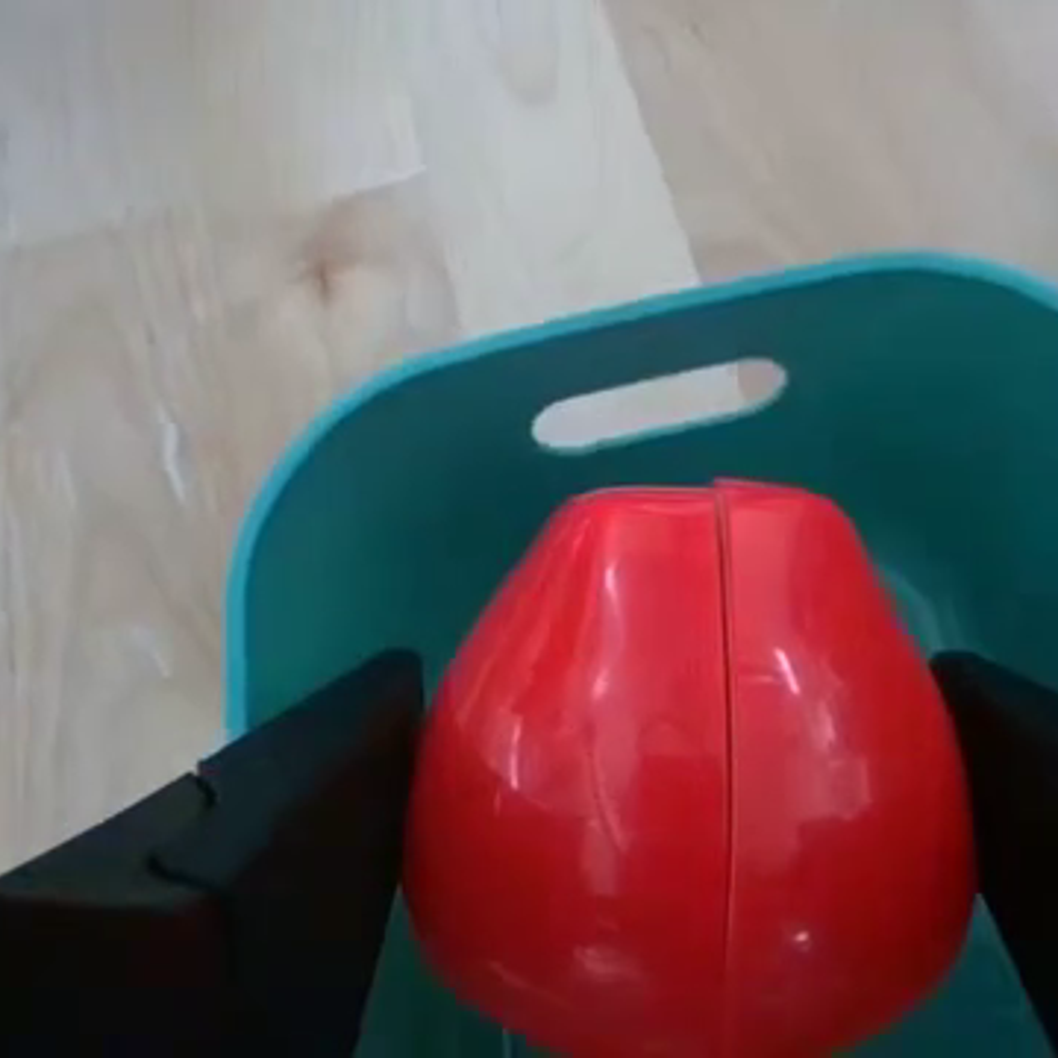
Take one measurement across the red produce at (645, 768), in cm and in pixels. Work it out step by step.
True size ≈ 5.2 cm
Endpoints: (415, 768), (962, 768)
Size in the image = 962 - 415 = 547 px
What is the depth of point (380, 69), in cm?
21.0
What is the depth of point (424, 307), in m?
0.18
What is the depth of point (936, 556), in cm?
14.4
